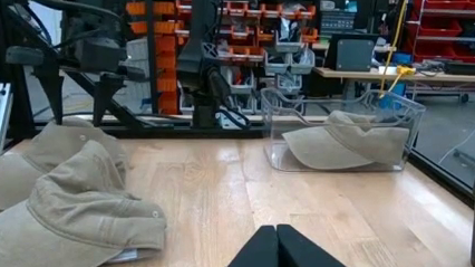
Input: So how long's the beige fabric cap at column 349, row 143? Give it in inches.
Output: around 7.5 in
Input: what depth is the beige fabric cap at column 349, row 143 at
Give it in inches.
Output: around 22.4 in
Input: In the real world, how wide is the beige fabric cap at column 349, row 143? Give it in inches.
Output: around 3.4 in
